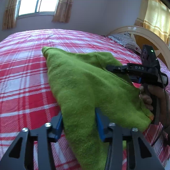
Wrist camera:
The green knit garment at (82, 81) appears at a camera distance of 0.132 m.
Measured from the camera, the spot at (83, 86) is 0.127 m away.
The spot at (112, 124) appears at a camera distance of 0.076 m.
For the spot at (81, 30) versus the spot at (77, 43), closer to the camera is the spot at (77, 43).
As the crow flies, the green knit garment at (82, 81) to the spot at (129, 104) is 0.119 m.
Depth-wise, of the spot at (36, 137) and the spot at (129, 104), the nearer is the spot at (36, 137).
Measured from the camera, the spot at (79, 29) is 1.742 m away.
